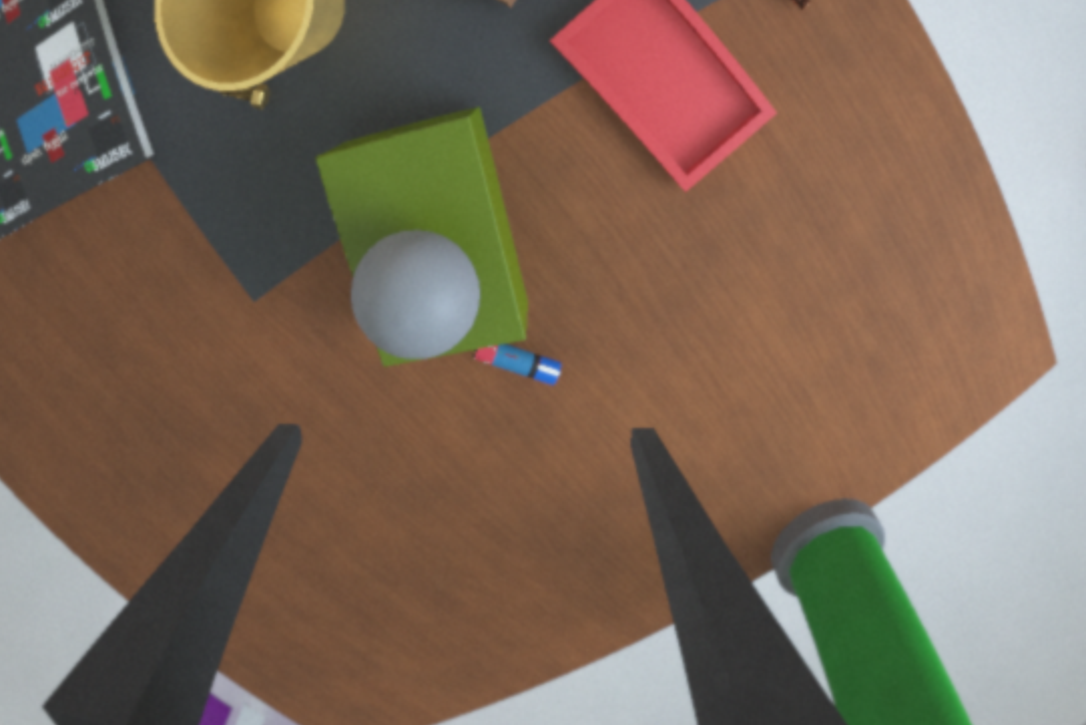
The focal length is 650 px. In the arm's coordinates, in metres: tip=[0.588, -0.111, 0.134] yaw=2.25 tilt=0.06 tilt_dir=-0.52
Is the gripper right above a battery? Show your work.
Battery: pixel (520, 362)
Where the gripper would land: (499, 252)
Offset right in the image ≈ 0.010 m
Offset up in the image ≈ -0.078 m
Image right, in the arm's axes = (cos(yaw), sin(yaw)) = (cos(2.25), sin(2.25)) = (-0.628, 0.778)
Image up, in the arm's axes = (-sin(yaw), cos(yaw)) = (-0.778, -0.628)
Move = offset right * image right + offset up * image up = 0.010 * (-0.628, 0.778) + (-0.078) * (-0.778, -0.628) = (0.054, 0.057) m
Target = tip + move = (0.588, -0.111) + (0.054, 0.057) = (0.642, -0.054) m
Length of the move = sqrt(0.054^2 + 0.057^2) = 0.079 m
Lined up (within 0.02 m)? 0.079 >= 0.02, so no
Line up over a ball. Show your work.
Ball: pixel (414, 294)
Where the gripper would land: (499, 252)
Offset right in the image ≈ -0.030 m
Offset up in the image ≈ 0.000 m
Image right, in the arm's axes = (cos(yaw), sin(yaw)) = (cos(2.25), sin(2.25)) = (-0.628, 0.778)
Image up, in the arm's axes = (-sin(yaw), cos(yaw)) = (-0.778, -0.628)
Move = offset right * image right + offset up * image up = -0.030 * (-0.628, 0.778) + 0.000 * (-0.778, -0.628) = (0.019, -0.023) m
Target = tip + move = (0.588, -0.111) + (0.019, -0.023) = (0.607, -0.134) m
Length of the move = sqrt(0.019^2 + (-0.023)^2) = 0.030 m
Lined up before moving (within 0.02 m)? 0.030 >= 0.02, so no
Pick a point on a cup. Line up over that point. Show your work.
Cup: pixel (243, 3)
Where the gripper would land: (499, 252)
Offset right in the image ≈ -0.139 m
Offset up in the image ≈ 0.126 m
Image right, in the arm's axes = (cos(yaw), sin(yaw)) = (cos(2.25), sin(2.25)) = (-0.628, 0.778)
Image up, in the arm's axes = (-sin(yaw), cos(yaw)) = (-0.778, -0.628)
Move = offset right * image right + offset up * image up = -0.139 * (-0.628, 0.778) + 0.126 * (-0.778, -0.628) = (-0.011, -0.187) m
Target = tip + move = (0.588, -0.111) + (-0.011, -0.187) = (0.577, -0.298) m
Length of the move = sqrt((-0.011)^2 + (-0.187)^2) = 0.187 m
Lined up before moving (within 0.02 m)? 0.187 >= 0.02, so no
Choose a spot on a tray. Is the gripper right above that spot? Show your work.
Tray: pixel (665, 73)
Where the gripper would land: (499, 252)
Offset right in the image ≈ 0.083 m
Offset up in the image ≈ 0.085 m
Image right, in the arm's axes = (cos(yaw), sin(yaw)) = (cos(2.25), sin(2.25)) = (-0.628, 0.778)
Image up, in the arm's axes = (-sin(yaw), cos(yaw)) = (-0.778, -0.628)
Move = offset right * image right + offset up * image up = 0.083 * (-0.628, 0.778) + 0.085 * (-0.778, -0.628) = (-0.118, 0.011) m
Target = tip + move = (0.588, -0.111) + (-0.118, 0.011) = (0.470, -0.100) m
Length of the move = sqrt((-0.118)^2 + 0.011^2) = 0.119 m
Lined up (within 0.02 m)? 0.119 >= 0.02, so no
